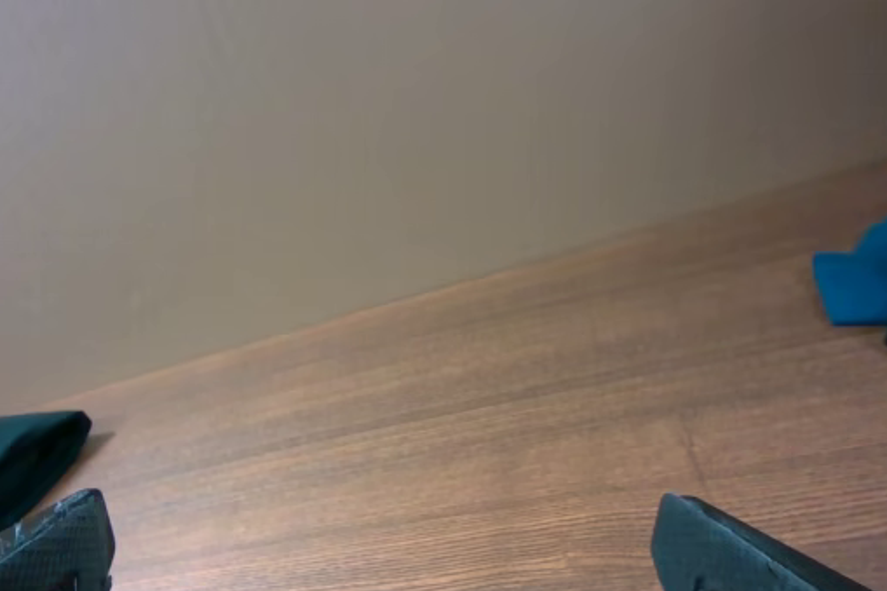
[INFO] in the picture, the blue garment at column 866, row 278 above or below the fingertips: Above
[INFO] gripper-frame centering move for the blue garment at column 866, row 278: Right: 313 millimetres, then down: 63 millimetres
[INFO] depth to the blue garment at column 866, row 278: 374 millimetres
